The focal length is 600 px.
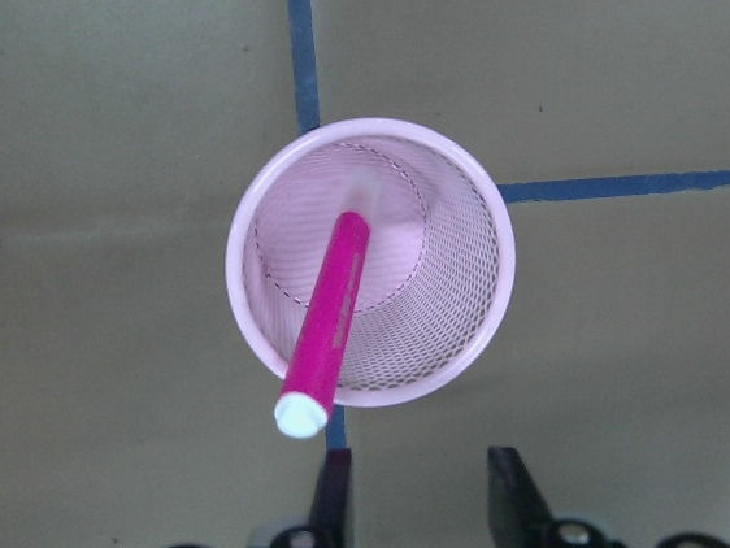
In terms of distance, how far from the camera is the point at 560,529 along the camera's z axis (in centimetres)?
11.4

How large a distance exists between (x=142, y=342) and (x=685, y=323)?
274 millimetres

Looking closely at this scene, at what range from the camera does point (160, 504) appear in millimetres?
293

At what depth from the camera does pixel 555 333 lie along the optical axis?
305 millimetres

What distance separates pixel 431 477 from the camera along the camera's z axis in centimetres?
31.1

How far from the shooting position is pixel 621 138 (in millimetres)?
290

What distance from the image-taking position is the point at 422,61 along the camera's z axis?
269 mm

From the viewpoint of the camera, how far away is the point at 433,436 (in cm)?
30.7

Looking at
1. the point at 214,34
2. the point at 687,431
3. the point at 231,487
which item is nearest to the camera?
the point at 214,34

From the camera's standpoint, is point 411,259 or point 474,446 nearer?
point 411,259

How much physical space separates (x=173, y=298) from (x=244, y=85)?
0.100 meters

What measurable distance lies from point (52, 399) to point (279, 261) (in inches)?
4.73

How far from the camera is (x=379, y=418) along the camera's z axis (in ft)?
0.986

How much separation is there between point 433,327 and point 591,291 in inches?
4.71

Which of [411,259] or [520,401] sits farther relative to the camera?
[520,401]

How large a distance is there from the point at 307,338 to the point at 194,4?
0.528ft

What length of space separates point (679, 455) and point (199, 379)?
0.262m

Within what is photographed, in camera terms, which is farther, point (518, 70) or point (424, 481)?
point (424, 481)

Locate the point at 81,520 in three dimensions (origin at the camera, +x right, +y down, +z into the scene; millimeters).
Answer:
(-134, 117, 289)

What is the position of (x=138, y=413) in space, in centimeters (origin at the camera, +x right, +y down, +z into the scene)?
(-10.5, 6.5, 28.3)

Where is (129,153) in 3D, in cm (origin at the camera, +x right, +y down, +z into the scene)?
(-10.1, -5.2, 25.9)

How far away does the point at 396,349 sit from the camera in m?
0.226

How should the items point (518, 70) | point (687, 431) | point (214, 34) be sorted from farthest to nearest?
point (687, 431)
point (518, 70)
point (214, 34)
